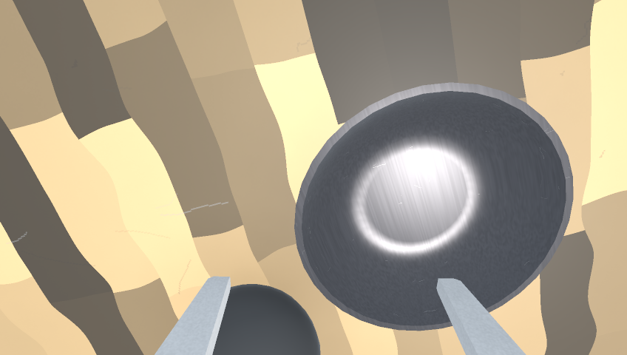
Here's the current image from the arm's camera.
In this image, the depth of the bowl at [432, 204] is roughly 7.1 inches.
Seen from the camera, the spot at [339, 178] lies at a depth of 6.7 inches.
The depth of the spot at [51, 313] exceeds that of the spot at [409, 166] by 1.2 inches.
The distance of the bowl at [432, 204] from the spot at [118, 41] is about 6.1 inches.
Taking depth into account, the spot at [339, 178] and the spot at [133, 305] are 5.2 inches apart.
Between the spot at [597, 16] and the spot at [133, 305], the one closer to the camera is the spot at [597, 16].
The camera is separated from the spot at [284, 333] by 6.1 inches.
